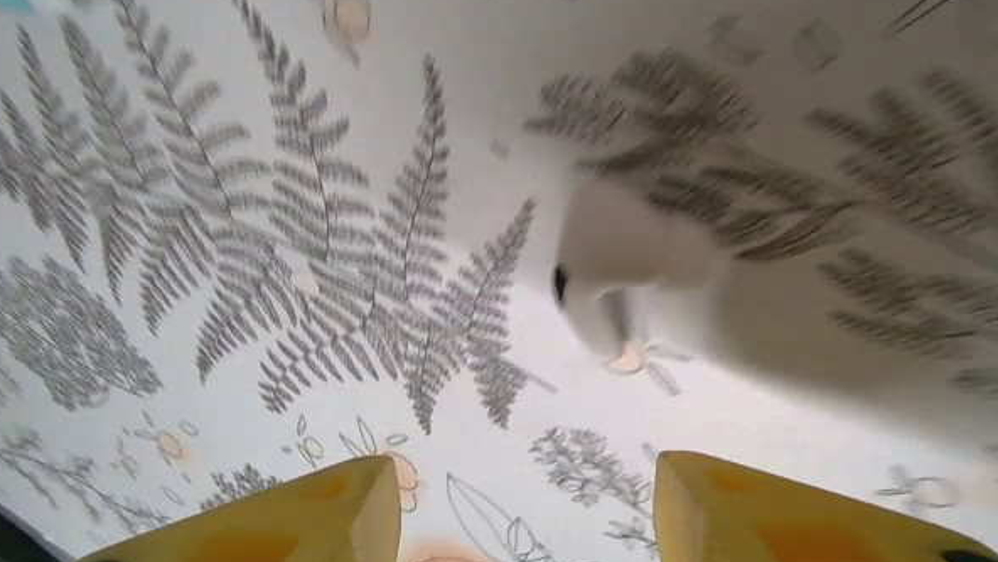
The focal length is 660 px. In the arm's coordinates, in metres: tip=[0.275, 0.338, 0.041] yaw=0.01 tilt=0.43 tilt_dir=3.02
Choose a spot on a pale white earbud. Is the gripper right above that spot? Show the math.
Pale white earbud: pixel (624, 259)
Going straight down, the gripper lands at: (592, 374)
Error right in the picture ≈ 0.005 m
Error up in the picture ≈ 0.023 m
Picture right, in the arm's axes = (cos(yaw), sin(yaw)) = (cos(0.01), sin(0.01)) = (1.000, 0.010)
Picture up, in the arm's axes = (-sin(yaw), cos(yaw)) = (-0.010, 1.000)
Move = error right × picture right + error up × picture up = 0.005 × (1.000, 0.010) + 0.023 × (-0.010, 1.000) = (0.005, 0.023) m
New position = tip + move = (0.275, 0.338) + (0.005, 0.023) = (0.280, 0.361) m
Length of the move = √(0.005² + 0.023²) = 0.024 m
Lined up (within 0.02 m)? 0.024 ≥ 0.02, so no
